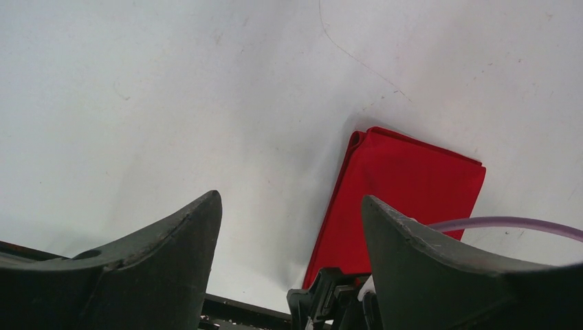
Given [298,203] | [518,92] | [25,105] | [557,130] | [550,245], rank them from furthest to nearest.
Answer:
[550,245], [557,130], [518,92], [298,203], [25,105]

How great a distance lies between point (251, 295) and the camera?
0.351m

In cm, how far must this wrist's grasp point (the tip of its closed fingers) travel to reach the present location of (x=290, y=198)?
18.5

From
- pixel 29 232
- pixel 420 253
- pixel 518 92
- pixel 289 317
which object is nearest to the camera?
pixel 420 253

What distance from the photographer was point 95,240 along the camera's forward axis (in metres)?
0.269

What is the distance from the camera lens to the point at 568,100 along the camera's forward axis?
477 mm

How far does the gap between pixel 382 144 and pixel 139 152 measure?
0.259m

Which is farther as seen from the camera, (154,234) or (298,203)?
(298,203)

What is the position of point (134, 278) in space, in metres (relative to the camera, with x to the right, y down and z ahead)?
(-0.038, 0.027, 0.070)

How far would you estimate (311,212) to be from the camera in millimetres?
349

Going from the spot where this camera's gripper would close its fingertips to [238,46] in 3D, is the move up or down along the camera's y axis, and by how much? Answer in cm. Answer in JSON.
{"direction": "up", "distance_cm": 12.7}

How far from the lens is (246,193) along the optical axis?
31.1 centimetres

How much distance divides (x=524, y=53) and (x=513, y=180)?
0.200m

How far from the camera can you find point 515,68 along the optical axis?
410mm

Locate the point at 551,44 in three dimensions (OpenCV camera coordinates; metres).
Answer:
(0.373, -0.176, 0.423)

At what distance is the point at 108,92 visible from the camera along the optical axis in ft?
0.790

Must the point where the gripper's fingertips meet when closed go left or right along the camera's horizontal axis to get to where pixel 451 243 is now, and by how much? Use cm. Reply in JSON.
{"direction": "right", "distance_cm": 4.8}

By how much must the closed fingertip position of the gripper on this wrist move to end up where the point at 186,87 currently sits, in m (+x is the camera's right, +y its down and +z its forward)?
(-0.093, -0.088, 0.112)

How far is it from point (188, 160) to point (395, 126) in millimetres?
242

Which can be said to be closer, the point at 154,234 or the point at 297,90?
the point at 154,234

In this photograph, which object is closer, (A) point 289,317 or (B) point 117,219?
(B) point 117,219

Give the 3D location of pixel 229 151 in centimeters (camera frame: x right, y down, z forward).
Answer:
(-6.3, -1.5, 29.2)

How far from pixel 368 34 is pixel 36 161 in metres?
0.327

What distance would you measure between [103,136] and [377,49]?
28.3cm

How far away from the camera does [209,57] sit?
26.2cm

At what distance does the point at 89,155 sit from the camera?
248 millimetres

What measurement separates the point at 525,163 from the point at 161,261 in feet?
1.905
